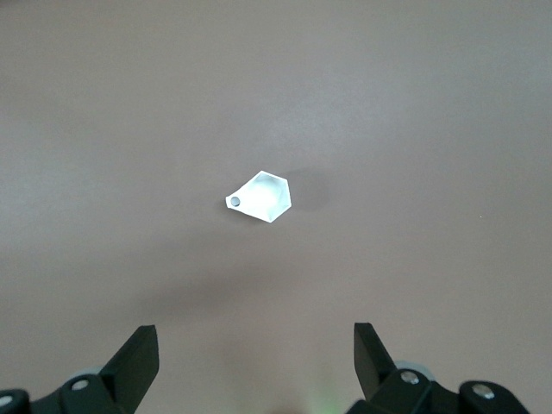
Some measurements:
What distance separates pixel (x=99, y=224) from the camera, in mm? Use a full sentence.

Along the camera's viewing axis, pixel (x=99, y=224) is 658 millimeters out.

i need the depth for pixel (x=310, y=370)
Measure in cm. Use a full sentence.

In camera coordinates, pixel (x=310, y=370) has a depth of 69.9 centimeters.

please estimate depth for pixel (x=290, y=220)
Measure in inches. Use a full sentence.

Measured from the camera, pixel (x=290, y=220) is 25.8 inches away.

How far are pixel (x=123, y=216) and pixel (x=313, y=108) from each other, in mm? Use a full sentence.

Measured point to point, pixel (x=123, y=216) and pixel (x=313, y=108) are 425 millimeters apart.

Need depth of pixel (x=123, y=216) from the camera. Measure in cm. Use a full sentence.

The range from the camera to pixel (x=123, y=216) is 65.6 centimeters.

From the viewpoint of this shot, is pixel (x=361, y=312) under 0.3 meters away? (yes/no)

No

